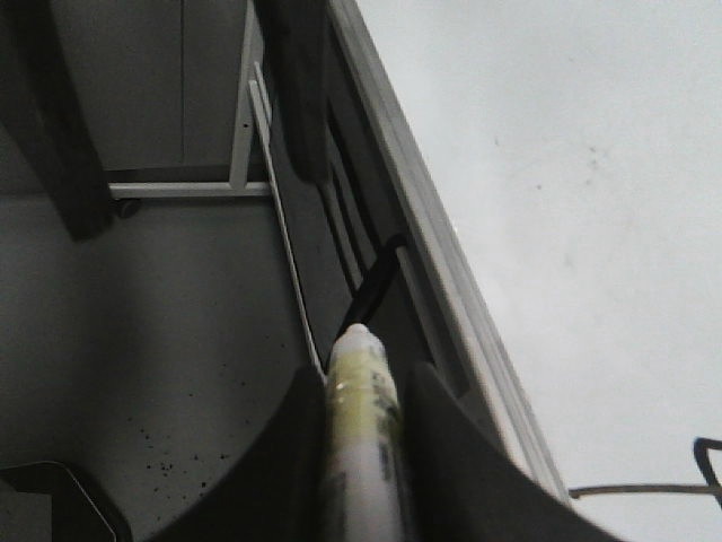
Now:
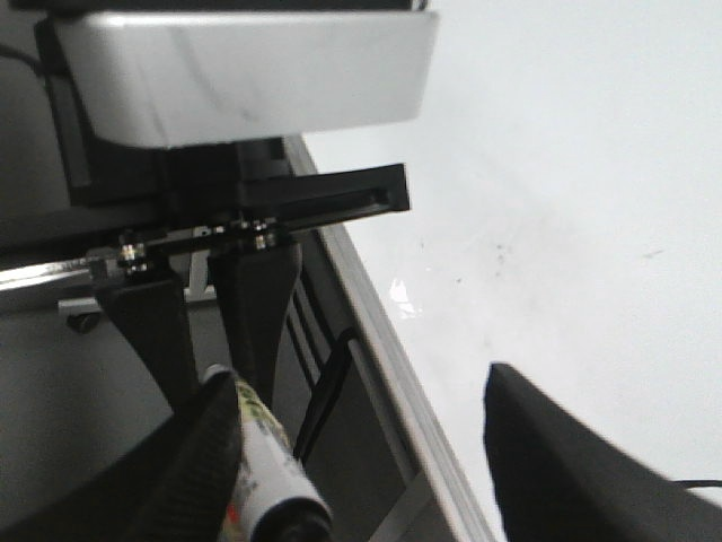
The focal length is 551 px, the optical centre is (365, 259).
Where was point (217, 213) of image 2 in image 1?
moved
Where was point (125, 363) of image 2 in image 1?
[165, 252]
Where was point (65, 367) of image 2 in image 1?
[107, 252]
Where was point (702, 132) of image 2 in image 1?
out of view
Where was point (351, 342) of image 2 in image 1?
[400, 250]
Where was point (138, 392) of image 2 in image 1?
[177, 282]
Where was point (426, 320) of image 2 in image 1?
[496, 230]
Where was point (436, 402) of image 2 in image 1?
[500, 322]
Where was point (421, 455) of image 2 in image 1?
[479, 378]
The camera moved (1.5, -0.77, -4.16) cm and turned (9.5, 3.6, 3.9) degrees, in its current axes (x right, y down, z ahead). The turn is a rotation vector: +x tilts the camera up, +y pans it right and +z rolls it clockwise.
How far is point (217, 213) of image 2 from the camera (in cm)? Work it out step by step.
Same point in image 1: it moved, so can't triangulate
Depth by eye ≈ 15.8 cm
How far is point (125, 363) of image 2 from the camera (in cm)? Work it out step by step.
Same point in image 1: (165, 252)
Lens distortion: small
With the camera's turn undone = (165, 252) rotated by (-9.5, -3.6, -3.9) degrees = (125, 360)
Disparity in y = 360 − 363 = -3 px, too small to triangulate
Depth by eye ≈ 123.4 cm
